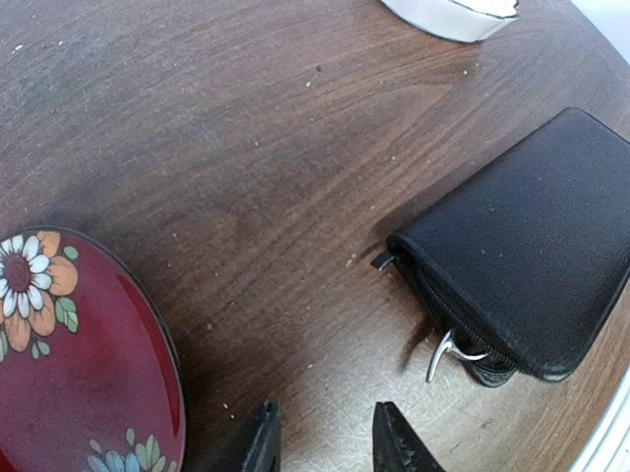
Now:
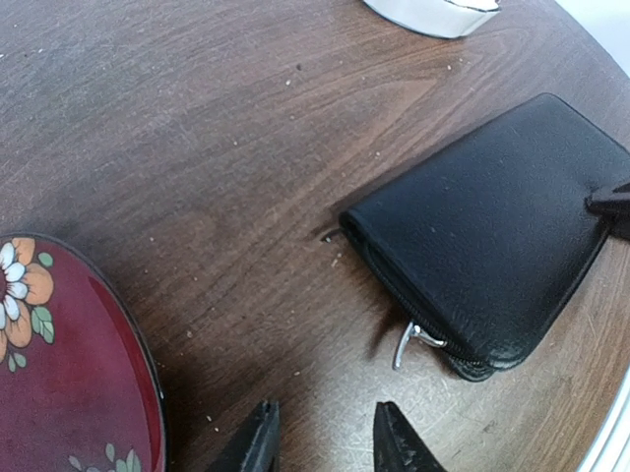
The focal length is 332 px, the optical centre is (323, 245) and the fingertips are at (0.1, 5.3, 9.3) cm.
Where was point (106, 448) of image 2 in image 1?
[127, 433]
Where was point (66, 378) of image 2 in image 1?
[89, 366]
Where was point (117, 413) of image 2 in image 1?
[138, 400]
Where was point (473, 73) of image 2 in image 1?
[489, 78]
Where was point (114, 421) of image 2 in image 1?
[135, 407]
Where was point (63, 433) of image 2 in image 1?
[85, 418]
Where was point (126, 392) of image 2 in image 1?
[148, 381]
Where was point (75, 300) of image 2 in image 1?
[99, 292]
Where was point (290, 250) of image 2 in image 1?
[307, 249]
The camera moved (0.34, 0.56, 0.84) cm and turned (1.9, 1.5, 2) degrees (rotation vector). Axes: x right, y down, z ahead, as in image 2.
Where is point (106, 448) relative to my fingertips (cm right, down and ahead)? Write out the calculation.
In image 1: (127, 433)
Lens distortion: too large to triangulate
Depth by eye ~ 10.2 cm
Right of the camera ~ -9.2 cm
Down from the camera ~ 8.6 cm
From the fingertips = (right, down, depth) - fingertips = (-9.2, 8.6, 10.2) - (0.1, 5.3, 9.3) = (-9.3, 3.3, 0.9) cm
Would closing now pinch that exact spot? no
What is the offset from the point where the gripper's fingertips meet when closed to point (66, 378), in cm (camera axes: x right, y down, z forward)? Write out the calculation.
In image 1: (89, 366)
Lens distortion: too large to triangulate
Depth by eye ~ 10.8 cm
Right of the camera ~ -11.3 cm
Down from the camera ~ 5.8 cm
From the fingertips = (right, down, depth) - fingertips = (-11.3, 5.8, 10.8) - (0.1, 5.3, 9.3) = (-11.4, 0.5, 1.5) cm
Would closing now pinch that exact spot? no
